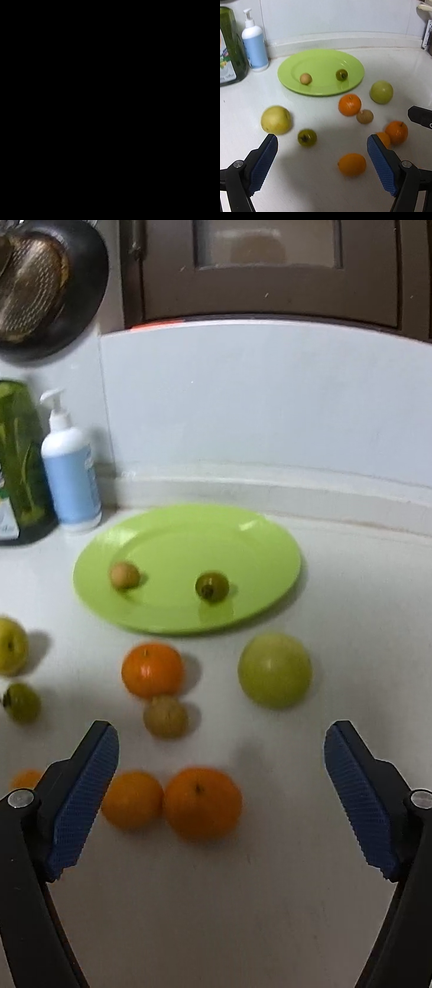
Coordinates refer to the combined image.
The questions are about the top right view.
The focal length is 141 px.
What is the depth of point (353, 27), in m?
0.452
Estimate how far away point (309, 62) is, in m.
0.401
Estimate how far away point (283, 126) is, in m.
0.206
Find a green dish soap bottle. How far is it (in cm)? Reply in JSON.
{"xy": [220, 46], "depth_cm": 25.8}
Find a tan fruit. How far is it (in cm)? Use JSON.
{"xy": [306, 78], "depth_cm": 30.6}
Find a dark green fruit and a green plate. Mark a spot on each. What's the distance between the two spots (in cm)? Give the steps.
Dark green fruit: at (341, 75), depth ≈ 31.3 cm
Green plate: at (321, 57), depth ≈ 41.3 cm
Difference in the image plane ≈ 8.5 cm
Depth difference = 41.3 − 31.3 = 10.0 cm
Total distance = √(difference in the image plane² + depth difference²) = √(8.5² + 10.0²) = 13.1 cm
